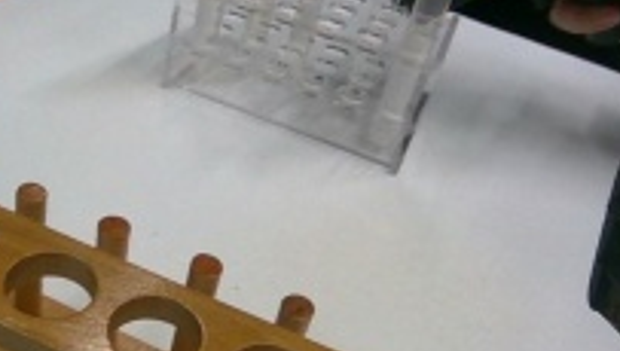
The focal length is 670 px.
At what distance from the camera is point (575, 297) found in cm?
34.7

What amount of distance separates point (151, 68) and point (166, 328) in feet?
0.69

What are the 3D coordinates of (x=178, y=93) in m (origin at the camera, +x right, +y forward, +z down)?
(-0.083, 0.408, -0.052)

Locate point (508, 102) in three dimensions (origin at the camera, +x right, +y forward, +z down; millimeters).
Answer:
(141, 505, -53)

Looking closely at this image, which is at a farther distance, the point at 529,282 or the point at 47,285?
the point at 529,282

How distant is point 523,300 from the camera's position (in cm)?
33.4

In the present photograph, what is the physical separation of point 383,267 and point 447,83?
22.0 cm

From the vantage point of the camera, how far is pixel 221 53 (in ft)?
1.28

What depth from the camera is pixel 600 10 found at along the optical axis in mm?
415

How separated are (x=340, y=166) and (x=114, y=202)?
0.14 m

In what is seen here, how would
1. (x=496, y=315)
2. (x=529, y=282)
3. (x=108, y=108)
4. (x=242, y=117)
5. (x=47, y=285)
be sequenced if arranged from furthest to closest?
(x=242, y=117)
(x=108, y=108)
(x=529, y=282)
(x=496, y=315)
(x=47, y=285)

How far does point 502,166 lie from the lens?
1.416ft

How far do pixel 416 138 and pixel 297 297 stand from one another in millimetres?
255

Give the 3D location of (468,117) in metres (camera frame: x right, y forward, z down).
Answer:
(0.106, 0.474, -0.040)

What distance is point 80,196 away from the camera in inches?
12.23

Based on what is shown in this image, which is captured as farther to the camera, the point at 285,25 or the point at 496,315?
the point at 285,25

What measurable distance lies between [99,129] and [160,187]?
2.28 inches

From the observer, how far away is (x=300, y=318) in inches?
7.44

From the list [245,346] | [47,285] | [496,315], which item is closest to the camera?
[245,346]

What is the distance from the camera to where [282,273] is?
0.31 meters

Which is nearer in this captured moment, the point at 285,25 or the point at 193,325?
the point at 193,325

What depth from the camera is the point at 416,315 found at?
0.31m

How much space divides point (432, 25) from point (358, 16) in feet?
0.17
